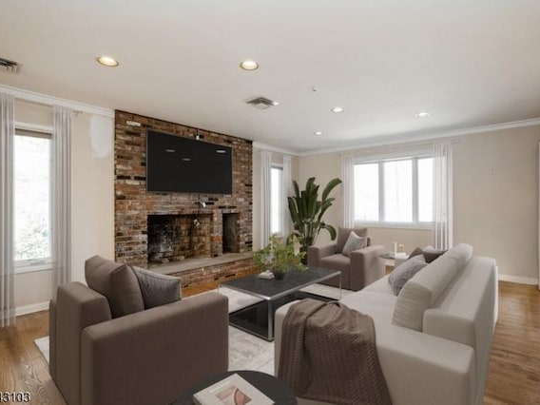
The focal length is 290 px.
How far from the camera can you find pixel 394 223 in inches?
221

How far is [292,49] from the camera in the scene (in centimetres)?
236

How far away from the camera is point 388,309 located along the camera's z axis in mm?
2208

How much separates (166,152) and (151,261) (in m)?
1.76

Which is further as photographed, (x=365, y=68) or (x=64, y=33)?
(x=365, y=68)

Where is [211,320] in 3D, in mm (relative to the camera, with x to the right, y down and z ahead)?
(-387, 790, 1976)

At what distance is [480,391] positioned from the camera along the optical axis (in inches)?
64.6

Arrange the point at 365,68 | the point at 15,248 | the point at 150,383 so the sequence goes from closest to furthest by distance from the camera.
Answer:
1. the point at 150,383
2. the point at 365,68
3. the point at 15,248

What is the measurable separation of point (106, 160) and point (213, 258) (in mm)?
2247

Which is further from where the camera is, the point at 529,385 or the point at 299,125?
the point at 299,125

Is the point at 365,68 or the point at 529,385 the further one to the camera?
the point at 365,68

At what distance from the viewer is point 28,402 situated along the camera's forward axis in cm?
193

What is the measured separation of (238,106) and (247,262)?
9.26 ft

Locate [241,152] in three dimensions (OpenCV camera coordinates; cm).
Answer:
(-55, -95, 562)

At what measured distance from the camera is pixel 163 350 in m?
1.75

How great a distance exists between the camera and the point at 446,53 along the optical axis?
236cm

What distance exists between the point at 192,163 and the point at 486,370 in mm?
4343

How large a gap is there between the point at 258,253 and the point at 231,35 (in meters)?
2.12

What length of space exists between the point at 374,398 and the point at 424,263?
4.65 feet

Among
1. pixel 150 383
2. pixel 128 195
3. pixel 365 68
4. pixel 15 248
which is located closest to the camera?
pixel 150 383

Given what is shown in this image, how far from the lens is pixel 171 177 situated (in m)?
4.54

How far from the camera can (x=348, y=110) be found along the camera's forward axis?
3.87m

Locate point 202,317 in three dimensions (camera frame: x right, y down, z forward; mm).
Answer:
(-434, 746, 1931)
